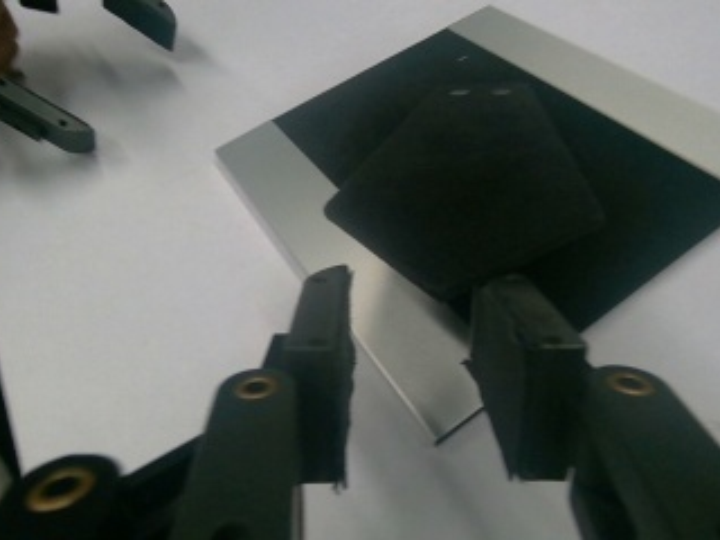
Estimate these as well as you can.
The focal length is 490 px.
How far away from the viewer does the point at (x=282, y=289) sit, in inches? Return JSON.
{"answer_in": 6.6}
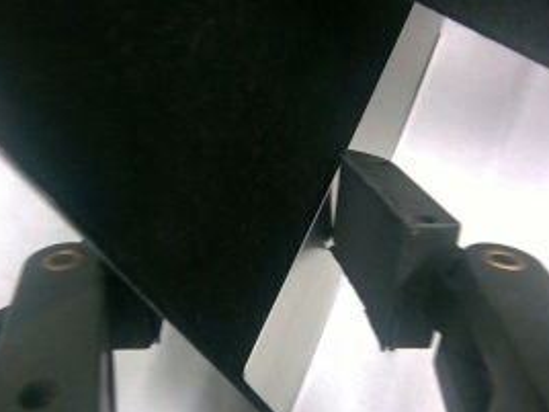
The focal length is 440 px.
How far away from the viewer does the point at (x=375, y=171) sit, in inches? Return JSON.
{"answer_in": 3.9}
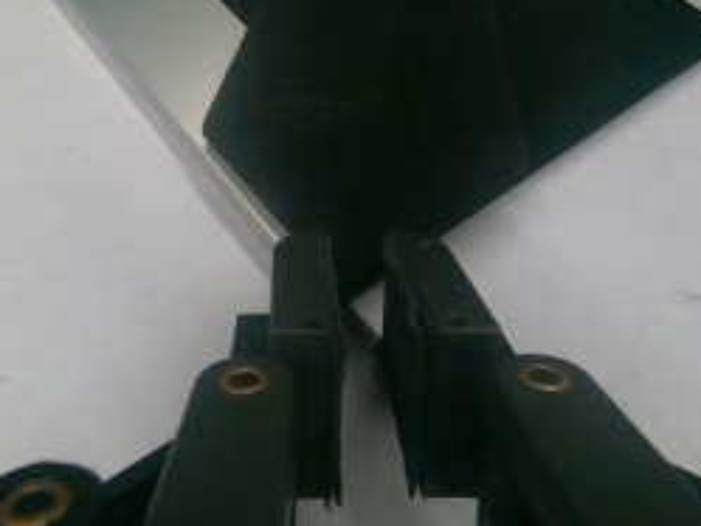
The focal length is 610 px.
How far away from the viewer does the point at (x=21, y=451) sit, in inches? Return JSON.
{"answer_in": 3.8}
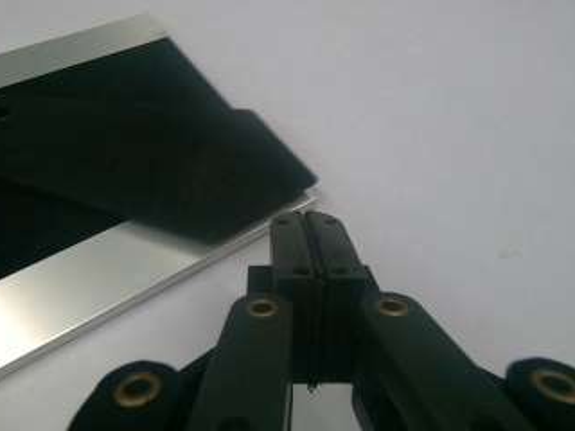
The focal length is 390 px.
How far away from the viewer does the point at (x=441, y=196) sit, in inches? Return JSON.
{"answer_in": 6.5}
